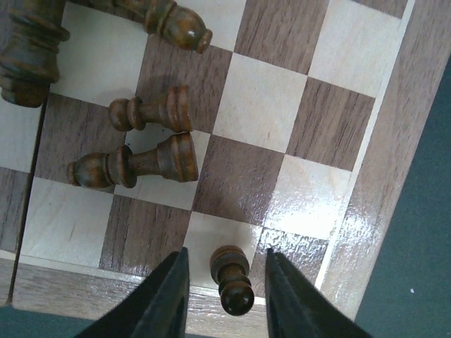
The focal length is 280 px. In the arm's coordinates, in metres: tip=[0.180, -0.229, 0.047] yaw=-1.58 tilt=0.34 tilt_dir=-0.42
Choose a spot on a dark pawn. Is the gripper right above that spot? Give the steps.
Dark pawn: pixel (229, 264)
Going straight down, the gripper lands at: (227, 262)
Gap right in the image ≈ 0.002 m
Gap up in the image ≈ -0.003 m
Image right, in the arm's axes = (cos(yaw), sin(yaw)) = (cos(-1.58), sin(-1.58)) = (-0.009, -1.000)
Image up, in the arm's axes = (-sin(yaw), cos(yaw)) = (1.000, -0.009)
Move = gap right * image right + gap up * image up = 0.002 * (-0.009, -1.000) + (-0.003) * (1.000, -0.009) = (-0.003, -0.002) m
New position = tip + move = (0.180, -0.229) + (-0.003, -0.002) = (0.177, -0.231) m
Length of the move = sqrt((-0.003)^2 + (-0.002)^2) = 0.004 m
Lined up (within 0.02 m)? 0.004 < 0.02, so yes
